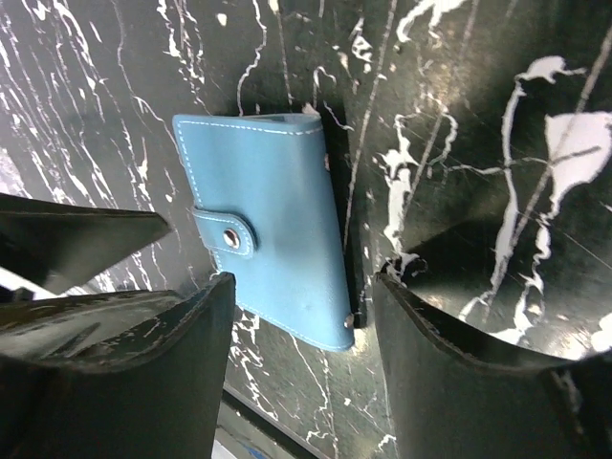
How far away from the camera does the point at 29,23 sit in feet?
0.78

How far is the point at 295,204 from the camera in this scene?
135 millimetres

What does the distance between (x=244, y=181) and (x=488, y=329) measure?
4.10 inches

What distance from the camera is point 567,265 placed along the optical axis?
102 millimetres

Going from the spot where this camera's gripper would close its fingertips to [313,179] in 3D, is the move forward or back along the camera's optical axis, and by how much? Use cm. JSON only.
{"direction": "back", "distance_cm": 2.2}

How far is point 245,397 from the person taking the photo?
331 millimetres

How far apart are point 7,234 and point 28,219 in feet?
0.04

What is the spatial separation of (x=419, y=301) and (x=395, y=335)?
0.48 inches

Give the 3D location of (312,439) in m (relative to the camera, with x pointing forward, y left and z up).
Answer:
(0.281, -0.002, -0.155)

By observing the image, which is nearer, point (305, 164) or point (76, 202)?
point (305, 164)

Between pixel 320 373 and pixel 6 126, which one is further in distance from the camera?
pixel 6 126

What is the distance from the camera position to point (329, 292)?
0.15 m

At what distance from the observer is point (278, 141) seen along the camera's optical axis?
12.4 centimetres

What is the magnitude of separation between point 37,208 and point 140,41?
93 mm

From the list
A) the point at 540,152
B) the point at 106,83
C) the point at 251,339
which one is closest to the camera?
the point at 540,152

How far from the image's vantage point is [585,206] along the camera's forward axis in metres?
0.09

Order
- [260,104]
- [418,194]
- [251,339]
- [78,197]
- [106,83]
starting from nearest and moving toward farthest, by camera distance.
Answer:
[418,194]
[260,104]
[106,83]
[251,339]
[78,197]

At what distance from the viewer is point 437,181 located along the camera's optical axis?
11.4 centimetres

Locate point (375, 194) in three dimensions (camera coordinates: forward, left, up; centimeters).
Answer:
(13.2, -2.3, 1.4)

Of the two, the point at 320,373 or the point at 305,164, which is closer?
the point at 305,164

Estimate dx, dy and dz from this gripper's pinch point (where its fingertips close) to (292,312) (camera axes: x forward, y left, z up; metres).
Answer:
(0.025, 0.006, -0.017)

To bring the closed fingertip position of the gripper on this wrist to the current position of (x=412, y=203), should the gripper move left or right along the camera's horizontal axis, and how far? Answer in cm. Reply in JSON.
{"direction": "right", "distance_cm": 3.6}

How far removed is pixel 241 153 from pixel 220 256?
69mm

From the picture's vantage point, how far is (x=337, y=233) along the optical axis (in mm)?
142

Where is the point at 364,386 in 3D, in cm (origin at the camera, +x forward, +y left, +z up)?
(19.8, -2.9, -8.1)

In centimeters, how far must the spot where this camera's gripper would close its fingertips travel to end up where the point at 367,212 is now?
3.7

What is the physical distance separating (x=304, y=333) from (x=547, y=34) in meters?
0.14
